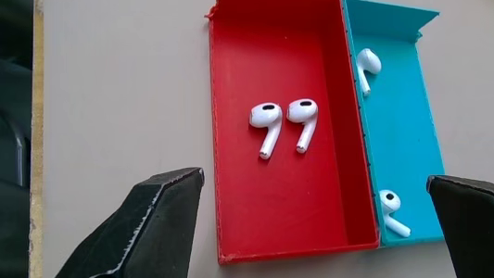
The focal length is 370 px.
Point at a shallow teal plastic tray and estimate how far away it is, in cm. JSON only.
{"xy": [396, 117], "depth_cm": 24.1}
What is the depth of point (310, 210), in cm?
20.2
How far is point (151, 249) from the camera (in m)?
0.067
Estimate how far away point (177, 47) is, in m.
0.212
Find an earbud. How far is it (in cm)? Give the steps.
Pixel: (303, 108)
Opposite edges: (302, 99), (302, 153)
Span in pixels = 153 - 99 = 54 px
Real span ≈ 3.2 cm
Depth = focal length × real span / span in pixels = 370 × 3.2 / 54 = 21.9 cm
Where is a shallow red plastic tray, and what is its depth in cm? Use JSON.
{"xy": [279, 43], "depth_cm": 23.1}
